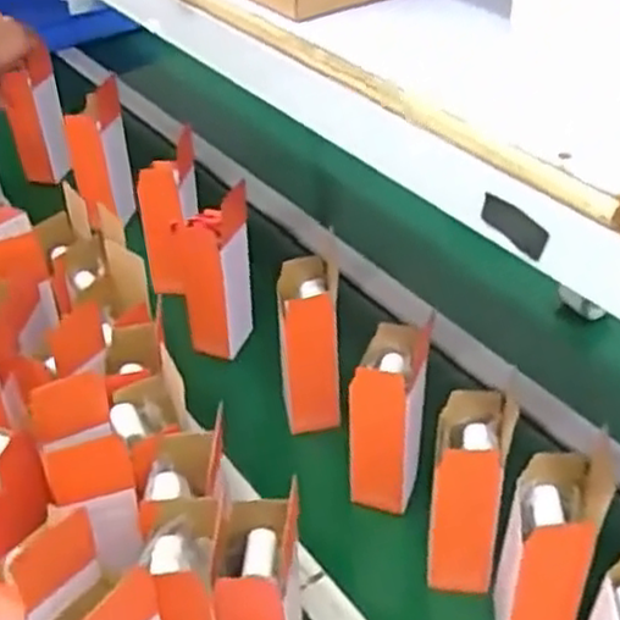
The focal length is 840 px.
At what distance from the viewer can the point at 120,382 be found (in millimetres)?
756

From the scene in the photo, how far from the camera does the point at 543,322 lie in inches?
44.71

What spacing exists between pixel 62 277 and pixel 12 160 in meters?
0.513

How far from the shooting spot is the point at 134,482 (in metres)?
0.704

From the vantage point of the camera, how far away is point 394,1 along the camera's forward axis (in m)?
0.537

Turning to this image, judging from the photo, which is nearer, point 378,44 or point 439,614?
point 378,44

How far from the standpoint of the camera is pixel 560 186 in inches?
14.84

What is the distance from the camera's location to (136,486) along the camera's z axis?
0.704 m

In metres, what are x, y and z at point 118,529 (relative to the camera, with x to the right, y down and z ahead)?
(-0.160, 0.182, 0.726)

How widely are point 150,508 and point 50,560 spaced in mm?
80

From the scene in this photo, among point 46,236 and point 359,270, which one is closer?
point 46,236

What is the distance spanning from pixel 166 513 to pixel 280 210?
681mm

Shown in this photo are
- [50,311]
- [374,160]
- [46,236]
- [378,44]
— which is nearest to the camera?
[374,160]

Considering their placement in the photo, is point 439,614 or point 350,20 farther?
point 439,614

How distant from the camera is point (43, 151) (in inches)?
51.37

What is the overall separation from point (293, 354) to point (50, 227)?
30.7 cm

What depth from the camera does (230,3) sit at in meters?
0.534

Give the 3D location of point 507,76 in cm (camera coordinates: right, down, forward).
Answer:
(12.9, -15.3, 54.2)

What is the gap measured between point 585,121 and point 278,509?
36.5cm

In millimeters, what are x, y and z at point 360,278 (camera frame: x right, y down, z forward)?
(73, -46, 1217)

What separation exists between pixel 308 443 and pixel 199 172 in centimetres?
61.7

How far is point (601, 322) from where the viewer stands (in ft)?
3.519

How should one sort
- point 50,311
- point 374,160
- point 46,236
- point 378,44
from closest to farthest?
1. point 374,160
2. point 378,44
3. point 50,311
4. point 46,236
